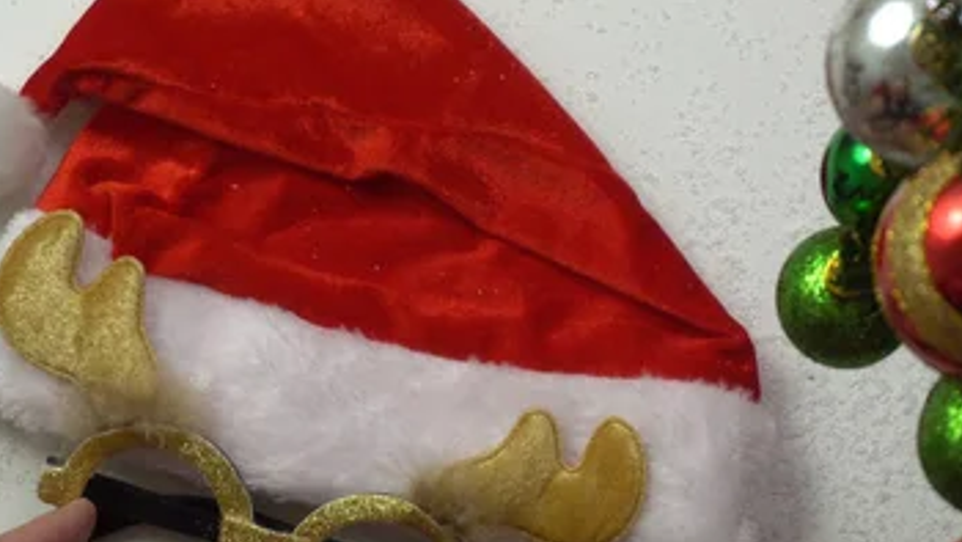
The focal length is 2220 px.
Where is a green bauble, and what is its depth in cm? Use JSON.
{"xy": [834, 304], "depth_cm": 69.5}
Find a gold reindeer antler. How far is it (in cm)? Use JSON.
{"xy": [548, 485], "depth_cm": 78.4}
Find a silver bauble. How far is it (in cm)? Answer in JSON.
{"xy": [891, 64], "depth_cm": 60.0}
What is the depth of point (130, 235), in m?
0.81
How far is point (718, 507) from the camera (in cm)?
79.2
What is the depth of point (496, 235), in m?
0.83
